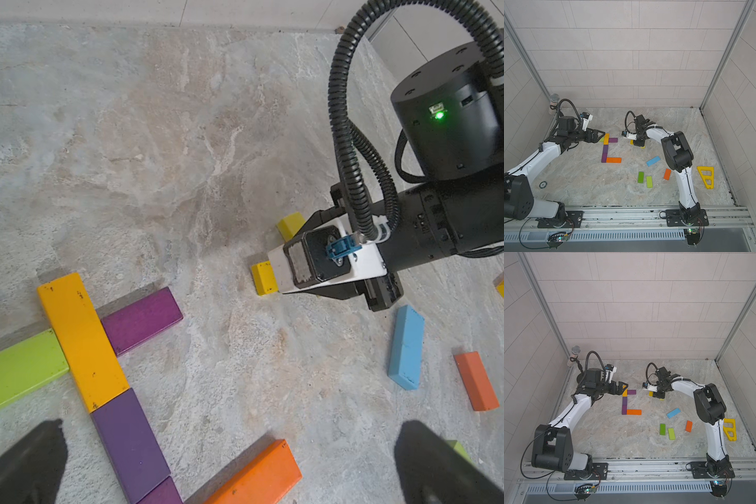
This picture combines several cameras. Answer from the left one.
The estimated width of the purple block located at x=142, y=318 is 2.8 cm.
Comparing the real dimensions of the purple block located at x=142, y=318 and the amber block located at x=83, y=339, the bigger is the amber block.
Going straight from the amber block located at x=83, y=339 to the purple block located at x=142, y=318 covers 4.2 cm.
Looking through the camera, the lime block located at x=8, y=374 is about 21.5 cm away.
